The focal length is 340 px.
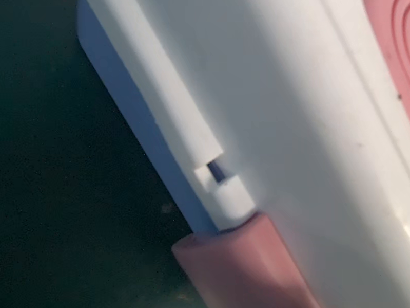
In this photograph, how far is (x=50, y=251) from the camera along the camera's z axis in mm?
157

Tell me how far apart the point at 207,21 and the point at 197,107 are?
0.077 feet

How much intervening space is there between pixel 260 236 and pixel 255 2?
0.057 m

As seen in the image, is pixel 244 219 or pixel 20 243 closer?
pixel 244 219

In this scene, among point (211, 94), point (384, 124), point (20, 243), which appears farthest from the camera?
point (20, 243)

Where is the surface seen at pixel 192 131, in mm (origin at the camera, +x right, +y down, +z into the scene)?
(-2, -6, 96)

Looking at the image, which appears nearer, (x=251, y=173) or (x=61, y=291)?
(x=251, y=173)

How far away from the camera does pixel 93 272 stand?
16.0cm

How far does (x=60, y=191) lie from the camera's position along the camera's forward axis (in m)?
0.160

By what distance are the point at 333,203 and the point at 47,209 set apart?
121 mm

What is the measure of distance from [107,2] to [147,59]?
0.65 inches

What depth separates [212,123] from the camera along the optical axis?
0.310 feet

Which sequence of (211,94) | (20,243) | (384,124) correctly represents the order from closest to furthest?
(384,124), (211,94), (20,243)

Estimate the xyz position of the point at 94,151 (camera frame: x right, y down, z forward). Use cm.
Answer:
(-4.3, -0.2, 16.6)

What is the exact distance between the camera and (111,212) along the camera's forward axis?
165mm

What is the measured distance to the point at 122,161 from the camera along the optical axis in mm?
169

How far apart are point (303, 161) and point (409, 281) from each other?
1.32 inches

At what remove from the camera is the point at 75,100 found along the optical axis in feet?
0.545

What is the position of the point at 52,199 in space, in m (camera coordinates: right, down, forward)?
(-0.056, 0.016, 0.159)

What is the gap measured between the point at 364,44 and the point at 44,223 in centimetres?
13.7

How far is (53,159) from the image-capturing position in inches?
6.34

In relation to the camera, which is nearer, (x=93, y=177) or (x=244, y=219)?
(x=244, y=219)

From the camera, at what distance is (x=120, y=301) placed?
0.530ft
